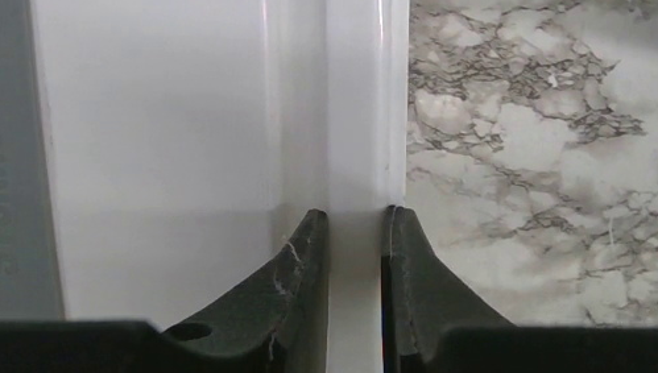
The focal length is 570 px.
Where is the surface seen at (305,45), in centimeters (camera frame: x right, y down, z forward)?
(-0.5, -3.3, 13.4)

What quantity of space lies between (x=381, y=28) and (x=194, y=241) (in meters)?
0.079

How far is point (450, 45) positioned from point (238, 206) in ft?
0.704

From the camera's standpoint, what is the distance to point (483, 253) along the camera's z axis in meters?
0.358

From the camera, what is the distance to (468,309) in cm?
8.3

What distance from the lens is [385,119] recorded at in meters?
0.138

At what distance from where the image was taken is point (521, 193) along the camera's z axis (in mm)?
360

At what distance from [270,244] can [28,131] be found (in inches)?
2.69

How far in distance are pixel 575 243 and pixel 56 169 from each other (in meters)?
0.331

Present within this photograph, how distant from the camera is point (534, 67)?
0.349 m

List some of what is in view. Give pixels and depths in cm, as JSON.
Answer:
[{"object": "white storage box", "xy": [360, 24], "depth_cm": 12.8}]

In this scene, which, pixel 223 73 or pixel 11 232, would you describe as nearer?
pixel 223 73

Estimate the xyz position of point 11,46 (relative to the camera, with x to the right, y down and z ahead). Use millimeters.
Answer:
(-76, -34, 143)

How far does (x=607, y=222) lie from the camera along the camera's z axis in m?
0.385

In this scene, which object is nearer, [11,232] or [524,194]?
[11,232]

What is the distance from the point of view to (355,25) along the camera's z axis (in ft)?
0.420

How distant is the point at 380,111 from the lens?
137mm

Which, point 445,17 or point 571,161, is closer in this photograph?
point 445,17
